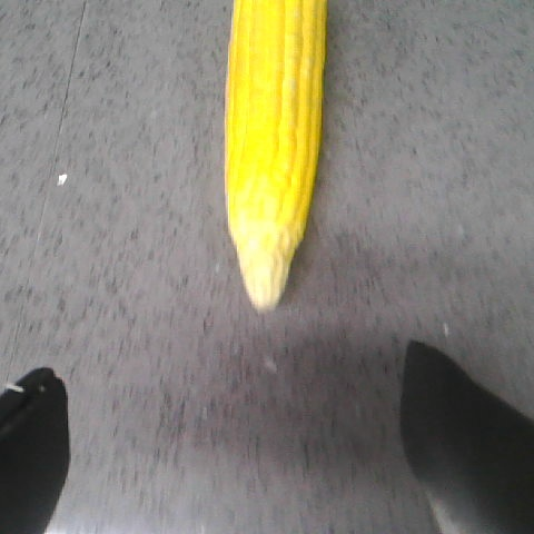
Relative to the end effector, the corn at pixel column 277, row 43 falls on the right.
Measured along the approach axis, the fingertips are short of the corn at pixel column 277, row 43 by 189 mm.
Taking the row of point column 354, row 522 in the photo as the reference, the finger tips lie above it.
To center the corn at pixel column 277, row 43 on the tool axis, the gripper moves 20 mm right and 73 mm up.
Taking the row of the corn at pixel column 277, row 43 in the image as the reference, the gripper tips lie below it.
